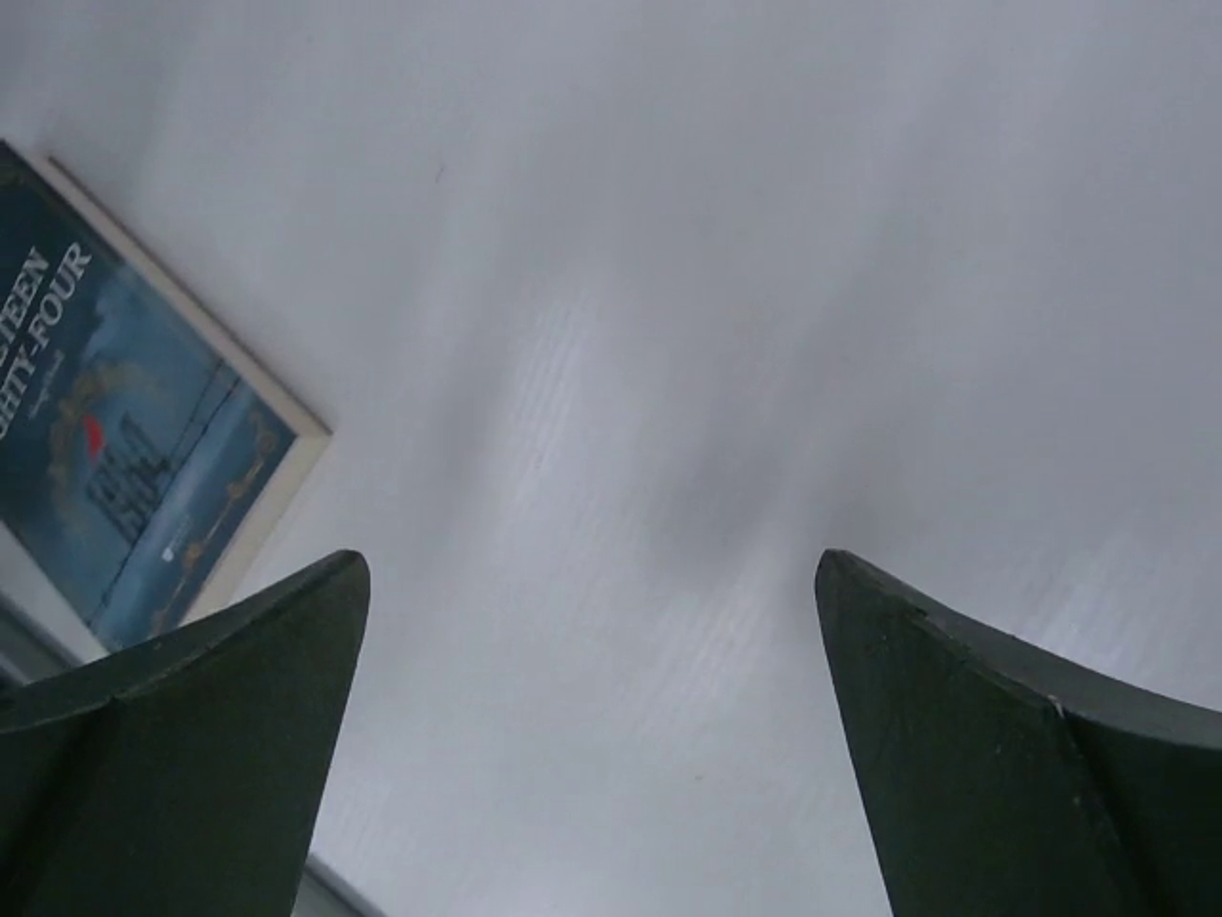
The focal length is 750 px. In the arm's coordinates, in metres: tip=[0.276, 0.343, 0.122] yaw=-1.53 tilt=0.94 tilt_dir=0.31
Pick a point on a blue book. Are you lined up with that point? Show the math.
Blue book: at (155, 453)
Spot straight below the gripper: (706, 533)
Offset right in the image ≈ -0.230 m
Offset up in the image ≈ 0.028 m
Image right, in the arm's axes = (cos(yaw), sin(yaw)) = (cos(-1.53), sin(-1.53)) = (0.041, -0.999)
Image up, in the arm's axes = (-sin(yaw), cos(yaw)) = (0.999, 0.041)
Move = offset right · image right + offset up · image up = -0.230 · (0.041, -0.999) + 0.028 · (0.999, 0.041) = (0.019, 0.231) m
New position = tip + move = (0.276, 0.343) + (0.019, 0.231) = (0.295, 0.574) m
Distance to move = √(0.019² + 0.231²) = 0.232 m
Lined up (within 0.02 m)? 0.232 ≥ 0.02, so no
